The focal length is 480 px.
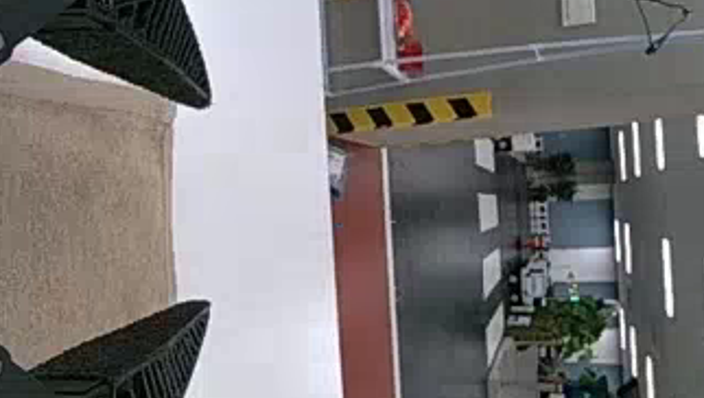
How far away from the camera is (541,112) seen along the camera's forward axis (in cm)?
203.7

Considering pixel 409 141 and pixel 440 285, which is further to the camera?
pixel 440 285

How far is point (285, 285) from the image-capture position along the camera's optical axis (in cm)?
44.7

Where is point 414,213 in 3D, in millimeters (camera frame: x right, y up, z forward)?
(502, -114, 3756)

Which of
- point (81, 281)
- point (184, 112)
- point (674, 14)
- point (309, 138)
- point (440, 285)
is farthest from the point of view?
point (440, 285)

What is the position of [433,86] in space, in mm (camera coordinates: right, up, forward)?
(354, 483, 2017)

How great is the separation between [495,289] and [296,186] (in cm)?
738.8

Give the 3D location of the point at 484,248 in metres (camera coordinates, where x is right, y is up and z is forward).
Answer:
(1.921, -0.713, 6.737)

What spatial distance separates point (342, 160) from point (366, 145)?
81.4cm

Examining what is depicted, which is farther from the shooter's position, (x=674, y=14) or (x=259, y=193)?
(x=674, y=14)

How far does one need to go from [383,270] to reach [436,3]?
1701mm

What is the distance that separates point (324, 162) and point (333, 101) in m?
1.743

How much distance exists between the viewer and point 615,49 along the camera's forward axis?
1.706 m

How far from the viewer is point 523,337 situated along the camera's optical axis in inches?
319.13

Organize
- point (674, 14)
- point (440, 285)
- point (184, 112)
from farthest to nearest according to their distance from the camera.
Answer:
point (440, 285) > point (674, 14) > point (184, 112)

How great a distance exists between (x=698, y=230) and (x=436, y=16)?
17.847 ft

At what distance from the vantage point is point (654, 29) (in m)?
1.671

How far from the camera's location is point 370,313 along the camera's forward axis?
2.910m

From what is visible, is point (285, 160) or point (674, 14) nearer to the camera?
point (285, 160)

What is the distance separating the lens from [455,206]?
5.185m

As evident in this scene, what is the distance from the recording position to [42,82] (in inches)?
9.44

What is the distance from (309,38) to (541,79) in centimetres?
159.4

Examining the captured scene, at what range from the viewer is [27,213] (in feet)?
0.785
